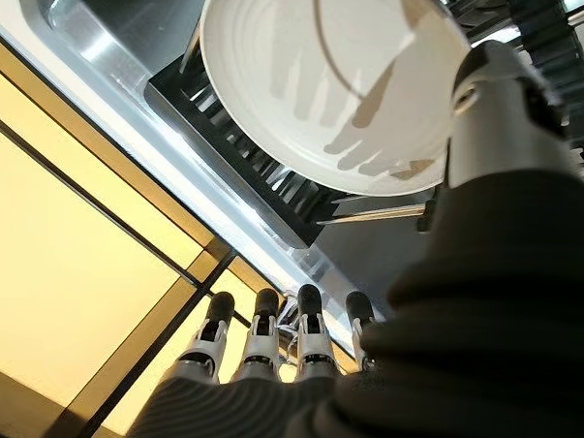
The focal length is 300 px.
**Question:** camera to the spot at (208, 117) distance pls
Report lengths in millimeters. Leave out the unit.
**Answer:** 248

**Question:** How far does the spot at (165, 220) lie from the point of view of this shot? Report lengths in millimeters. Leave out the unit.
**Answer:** 365

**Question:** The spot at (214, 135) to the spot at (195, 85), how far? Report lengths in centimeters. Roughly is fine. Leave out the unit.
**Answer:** 4

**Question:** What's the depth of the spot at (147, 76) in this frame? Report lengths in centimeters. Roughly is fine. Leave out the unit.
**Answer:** 23

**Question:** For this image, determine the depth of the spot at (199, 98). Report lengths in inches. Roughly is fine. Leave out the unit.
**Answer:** 10

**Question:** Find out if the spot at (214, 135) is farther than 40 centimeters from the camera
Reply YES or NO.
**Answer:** NO

